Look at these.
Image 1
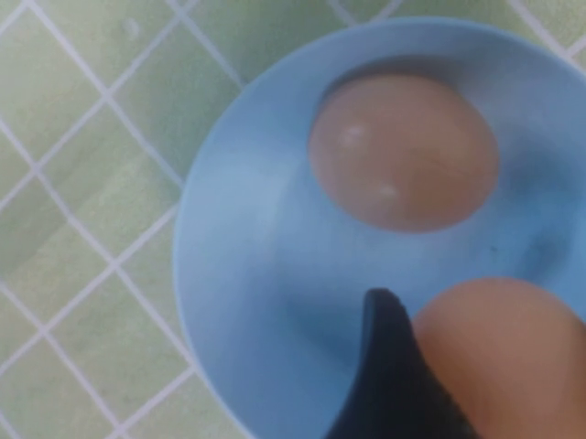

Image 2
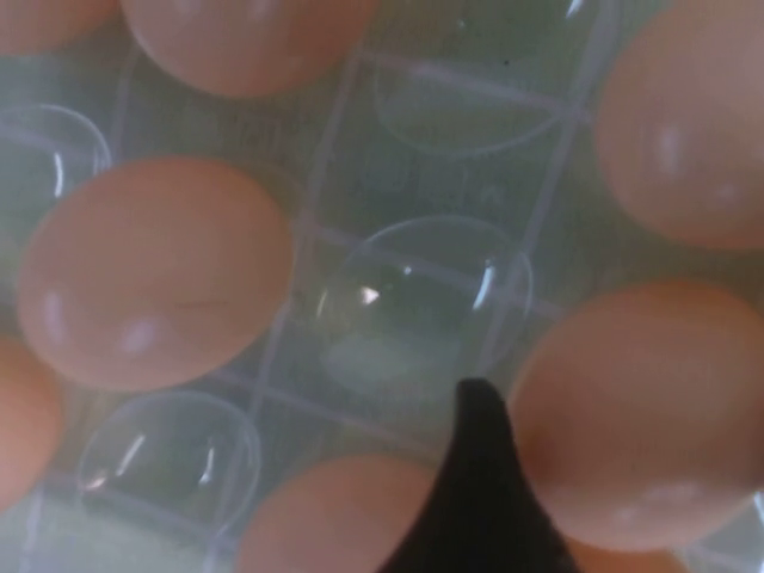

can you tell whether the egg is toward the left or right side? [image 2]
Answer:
left
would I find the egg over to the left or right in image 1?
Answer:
right
